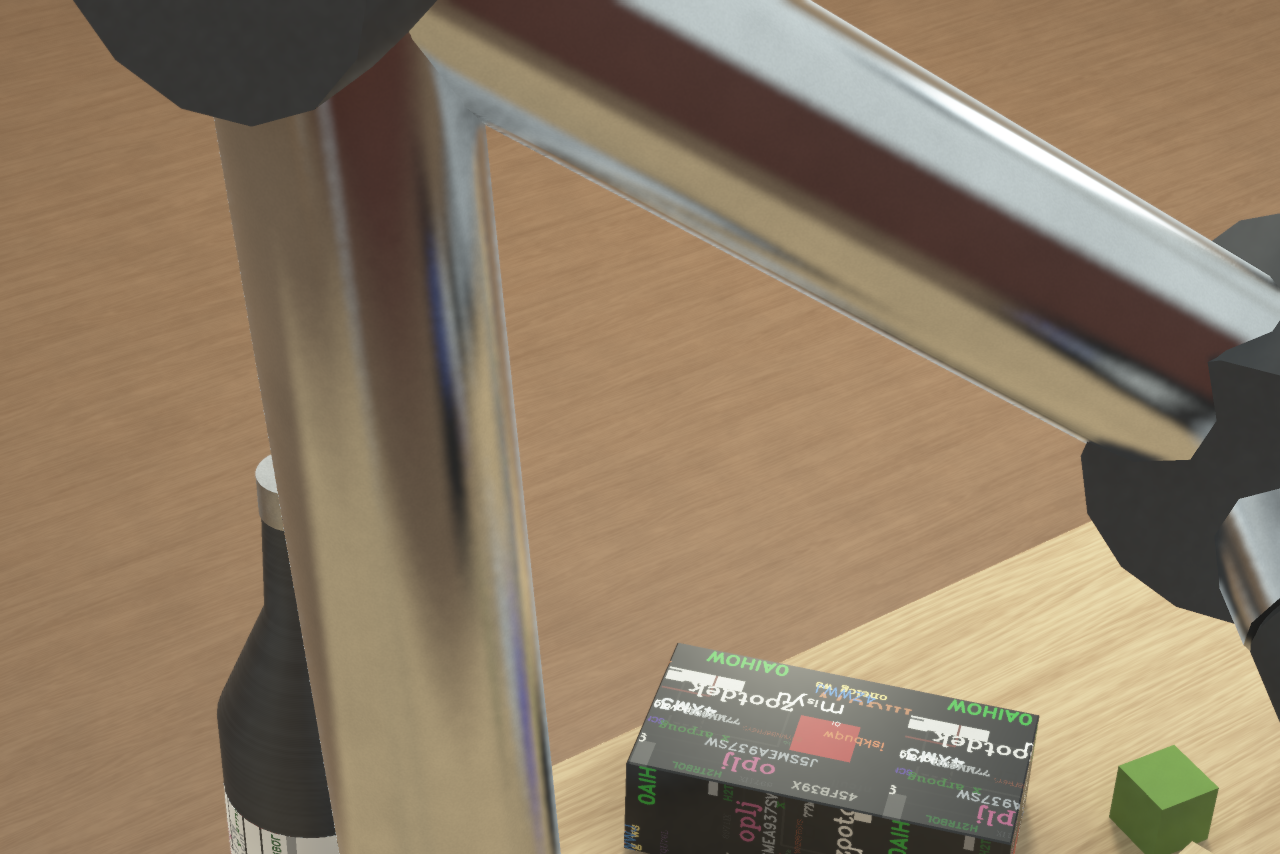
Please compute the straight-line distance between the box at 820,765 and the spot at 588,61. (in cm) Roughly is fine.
57 cm.

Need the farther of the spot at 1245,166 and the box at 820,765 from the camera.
The spot at 1245,166.

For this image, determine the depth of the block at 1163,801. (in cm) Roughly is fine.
113 cm.

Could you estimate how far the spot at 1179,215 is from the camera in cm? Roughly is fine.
292 cm.

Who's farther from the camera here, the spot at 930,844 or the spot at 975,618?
The spot at 975,618.

